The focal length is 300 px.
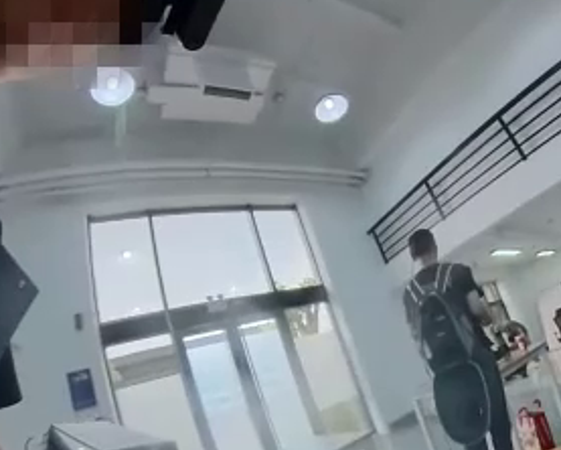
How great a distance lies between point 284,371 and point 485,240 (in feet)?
17.56

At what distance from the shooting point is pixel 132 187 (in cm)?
699.1

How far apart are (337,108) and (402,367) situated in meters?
6.33

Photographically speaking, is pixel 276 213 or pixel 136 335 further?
pixel 276 213

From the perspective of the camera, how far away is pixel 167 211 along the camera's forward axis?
7338 mm

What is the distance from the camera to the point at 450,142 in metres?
6.28

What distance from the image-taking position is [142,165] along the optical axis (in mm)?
6685

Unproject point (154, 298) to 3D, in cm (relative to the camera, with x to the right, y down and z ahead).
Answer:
(-255.3, 134.5, 603.1)

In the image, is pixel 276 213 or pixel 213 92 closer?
pixel 213 92

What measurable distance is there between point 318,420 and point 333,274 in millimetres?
3528

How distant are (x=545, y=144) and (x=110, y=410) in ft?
28.72

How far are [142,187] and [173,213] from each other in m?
0.89

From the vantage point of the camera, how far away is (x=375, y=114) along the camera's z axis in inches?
336.07

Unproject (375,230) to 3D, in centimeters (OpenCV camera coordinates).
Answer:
(260.8, 5.9, 839.5)

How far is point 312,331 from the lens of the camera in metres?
6.75

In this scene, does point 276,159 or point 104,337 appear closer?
point 104,337

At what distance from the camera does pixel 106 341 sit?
17.218 ft

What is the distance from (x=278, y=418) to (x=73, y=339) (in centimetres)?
414.7

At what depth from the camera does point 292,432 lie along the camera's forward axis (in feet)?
17.08

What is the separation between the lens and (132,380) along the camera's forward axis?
5.00m

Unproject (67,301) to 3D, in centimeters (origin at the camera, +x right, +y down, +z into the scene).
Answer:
(-395.2, 109.1, 521.1)
